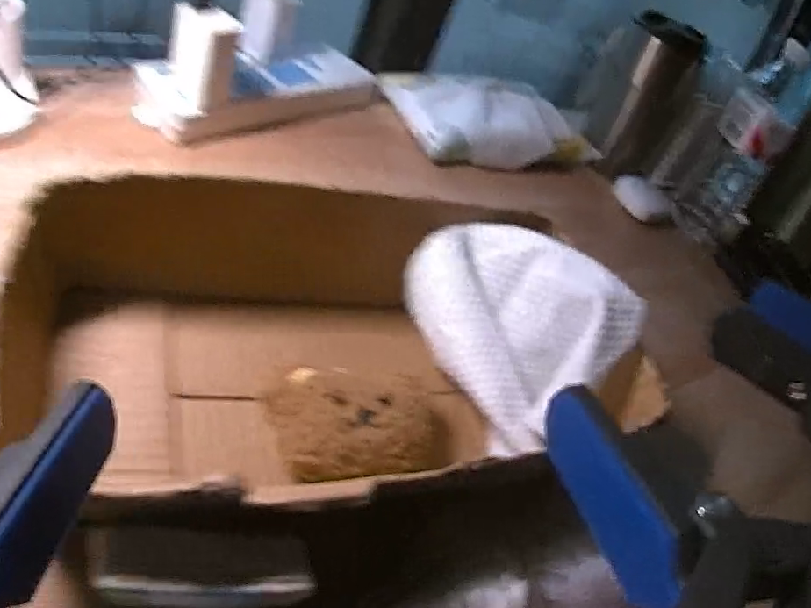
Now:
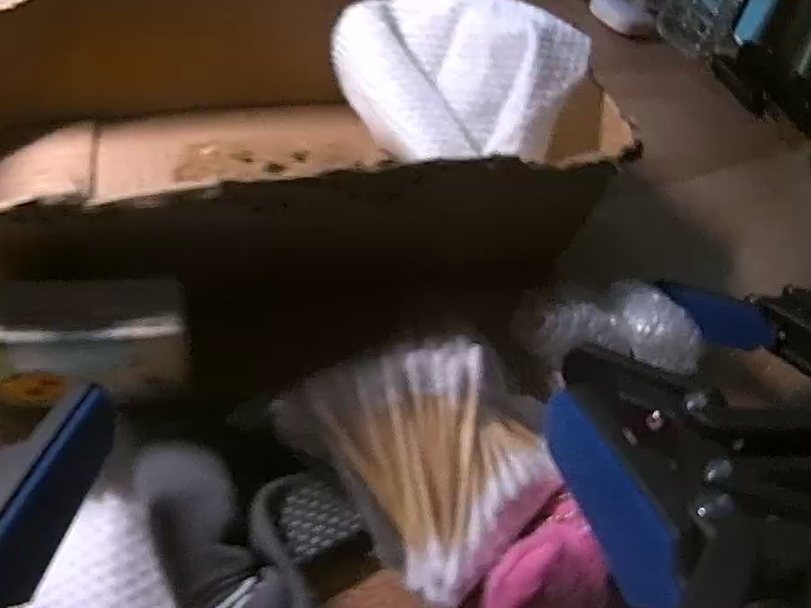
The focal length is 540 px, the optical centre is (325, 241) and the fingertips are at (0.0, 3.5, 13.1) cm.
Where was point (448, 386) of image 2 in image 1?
out of view
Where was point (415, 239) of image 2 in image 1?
[477, 488]
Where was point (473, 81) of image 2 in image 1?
[535, 326]
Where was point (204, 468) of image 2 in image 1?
out of view
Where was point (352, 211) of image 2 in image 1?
[447, 484]
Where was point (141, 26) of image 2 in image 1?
[227, 220]
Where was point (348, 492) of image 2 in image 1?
out of view
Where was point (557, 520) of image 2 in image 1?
out of view
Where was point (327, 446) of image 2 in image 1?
out of view
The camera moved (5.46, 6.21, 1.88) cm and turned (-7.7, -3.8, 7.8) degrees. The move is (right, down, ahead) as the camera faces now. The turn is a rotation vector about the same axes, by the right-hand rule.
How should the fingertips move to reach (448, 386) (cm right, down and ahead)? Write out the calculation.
Same point in image 1: out of view, so can't triangulate
Depth by eye ≈ 14.4 cm
Right of the camera ≈ 3.4 cm
Down from the camera ≈ 4.1 cm
Offset = (right, down, depth) - fingertips = (3.4, 4.1, 14.4) - (0.0, 3.5, 13.1) = (3.4, 0.6, 1.3) cm
Between the fingers? maybe
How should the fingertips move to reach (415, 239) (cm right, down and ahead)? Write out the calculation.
Same point in image 1: (477, 488)
Lens distortion: too large to triangulate
Depth by eye ≈ 17.7 cm
Right of the camera = (x - centre x) × depth / focal length = (415 - 325) × 17.7 / 540 = 3.0 cm
Down from the camera = (y - centre y) × depth / focal length = (239 - 241) × 17.7 / 540 = -0.1 cm
Offset = (right, down, depth) - fingertips = (3.0, -0.1, 17.7) - (0.0, 3.5, 13.1) = (3.0, -3.6, 4.6) cm
Between the fingers? no
